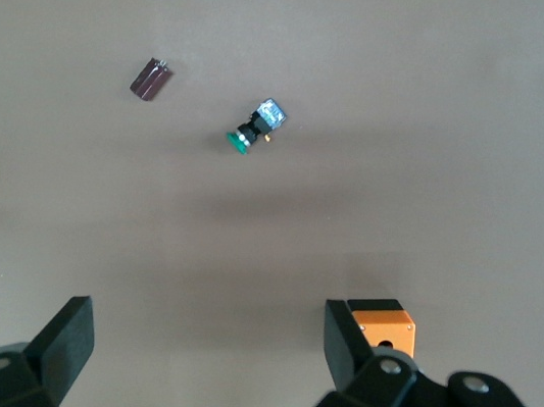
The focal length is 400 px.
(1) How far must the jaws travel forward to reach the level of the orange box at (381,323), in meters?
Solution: 0.340 m
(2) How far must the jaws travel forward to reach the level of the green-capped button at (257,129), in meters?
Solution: 0.363 m
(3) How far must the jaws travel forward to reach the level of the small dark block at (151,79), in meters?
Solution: 0.365 m
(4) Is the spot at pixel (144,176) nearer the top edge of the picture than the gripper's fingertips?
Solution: yep
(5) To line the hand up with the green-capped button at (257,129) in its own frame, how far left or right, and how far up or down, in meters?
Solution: right 0.039 m and up 0.064 m
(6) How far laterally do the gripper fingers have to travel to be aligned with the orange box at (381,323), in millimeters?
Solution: right 206 mm
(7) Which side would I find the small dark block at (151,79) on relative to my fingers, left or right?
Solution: left
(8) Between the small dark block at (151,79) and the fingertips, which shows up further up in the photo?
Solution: the small dark block at (151,79)
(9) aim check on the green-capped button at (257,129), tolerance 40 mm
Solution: nope
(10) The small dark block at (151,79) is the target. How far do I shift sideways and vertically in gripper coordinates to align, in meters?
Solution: left 0.098 m and up 0.128 m
